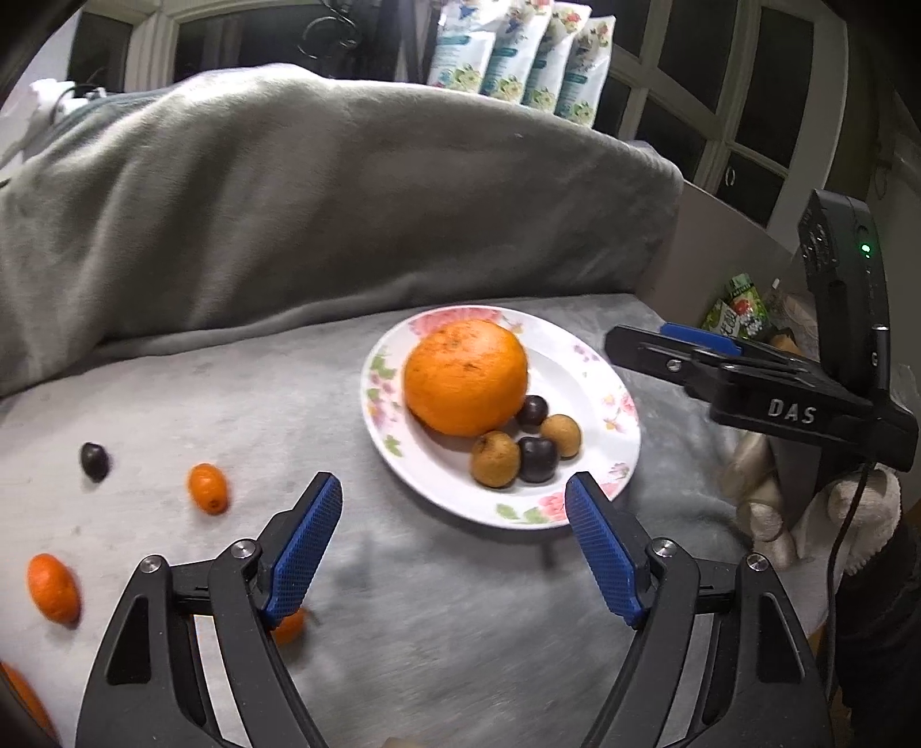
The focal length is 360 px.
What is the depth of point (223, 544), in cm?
14.0
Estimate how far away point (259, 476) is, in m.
0.17
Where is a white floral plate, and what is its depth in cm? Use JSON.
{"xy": [567, 372], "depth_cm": 25.8}
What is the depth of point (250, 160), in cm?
17.5
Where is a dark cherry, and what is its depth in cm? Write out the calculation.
Location: (539, 453)
Edges: (538, 437), (538, 483)
Apparent size = 483 - 437 = 46 px
Physical size ≈ 2.7 cm
Distance from the camera = focal length · physical size / apparent size = 360 · 2.7 / 46 = 21.1 cm
